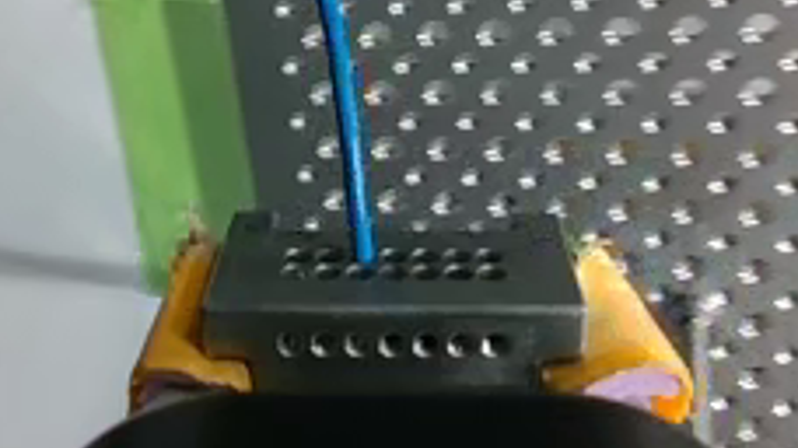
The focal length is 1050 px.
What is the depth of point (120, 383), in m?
0.434
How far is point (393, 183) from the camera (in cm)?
36.3
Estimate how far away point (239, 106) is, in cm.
37.0
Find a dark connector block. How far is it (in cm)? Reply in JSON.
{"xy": [393, 281], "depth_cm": 12.3}
